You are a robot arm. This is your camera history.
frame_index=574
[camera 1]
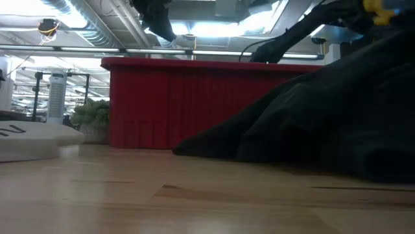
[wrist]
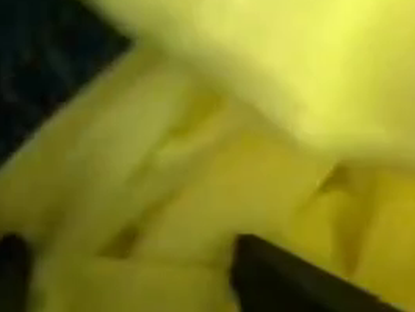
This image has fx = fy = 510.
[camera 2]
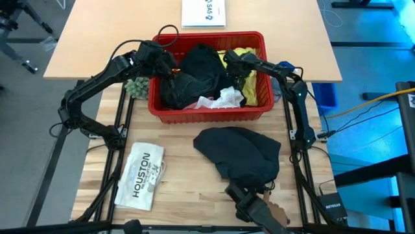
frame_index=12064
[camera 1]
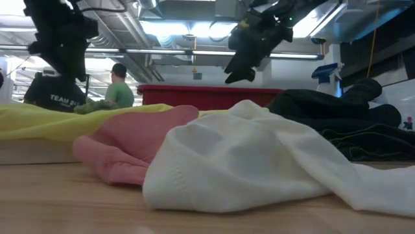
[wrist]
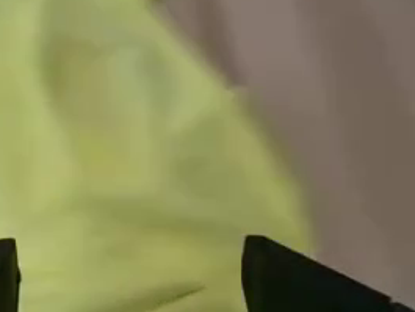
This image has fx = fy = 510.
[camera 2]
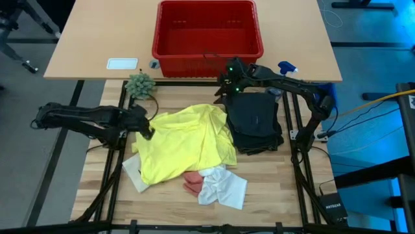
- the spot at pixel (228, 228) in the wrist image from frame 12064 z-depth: 0.296 meters
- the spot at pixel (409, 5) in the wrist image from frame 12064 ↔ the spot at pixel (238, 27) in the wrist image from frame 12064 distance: 0.101 meters
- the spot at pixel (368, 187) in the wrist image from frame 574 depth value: 0.111 meters
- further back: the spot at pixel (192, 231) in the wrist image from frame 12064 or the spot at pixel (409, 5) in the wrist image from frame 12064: the spot at pixel (409, 5) in the wrist image from frame 12064
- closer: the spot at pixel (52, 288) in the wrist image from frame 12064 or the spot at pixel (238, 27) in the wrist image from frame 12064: the spot at pixel (52, 288) in the wrist image from frame 12064
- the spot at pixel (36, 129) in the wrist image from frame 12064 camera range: 0.304 meters
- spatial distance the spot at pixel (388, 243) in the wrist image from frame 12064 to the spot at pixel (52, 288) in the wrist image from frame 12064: 0.182 meters
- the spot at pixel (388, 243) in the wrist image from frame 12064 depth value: 0.288 meters
